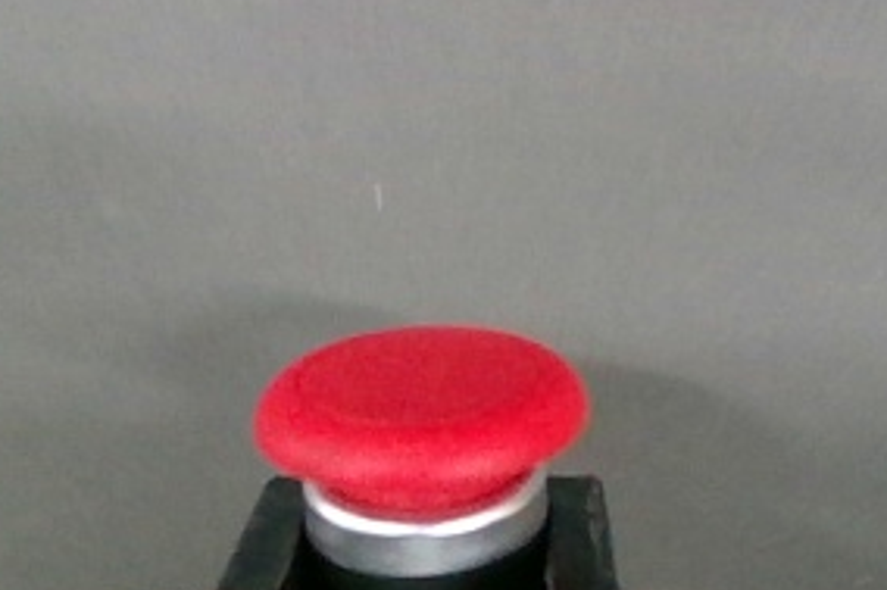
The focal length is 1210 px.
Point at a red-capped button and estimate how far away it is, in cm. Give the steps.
Pixel: (416, 426)
Edge pixels: (254, 424), (582, 424)
Apparent size = 582 - 254 = 328 px
Actual size ≈ 3.7 cm
Distance = focal length × actual size / apparent size = 1210 × 3.7 / 328 = 13.6 cm
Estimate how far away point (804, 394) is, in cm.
19.8
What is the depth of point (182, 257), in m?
0.200
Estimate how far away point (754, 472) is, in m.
0.201
